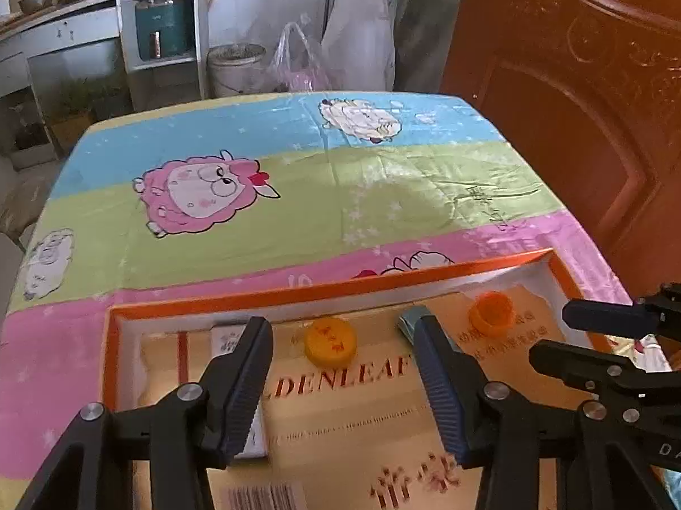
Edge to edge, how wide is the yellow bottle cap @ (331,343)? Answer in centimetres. ~2.9 centimetres.
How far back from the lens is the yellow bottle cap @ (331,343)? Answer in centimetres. ~18.5 centimetres.
